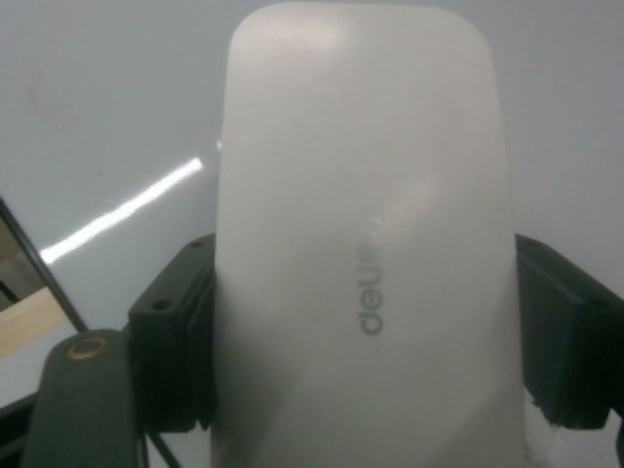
Prompt: The surface at column 593, row 57 vs the plain white eraser located at column 365, row 254, which is nearer the lens?
Response: The plain white eraser located at column 365, row 254.

Prompt: I need to know: is the surface at column 77, row 303 nearer the camera than the surface at column 533, row 143 is?
Response: Yes.

Prompt: depth from camera for the surface at column 293, row 447
Response: 79 mm.

Prompt: Find the depth of the surface at column 348, row 307.
Response: 81 mm.

Prompt: Calculate the distance from the plain white eraser located at column 365, row 254 to the surface at column 593, row 57.
Response: 192 mm.

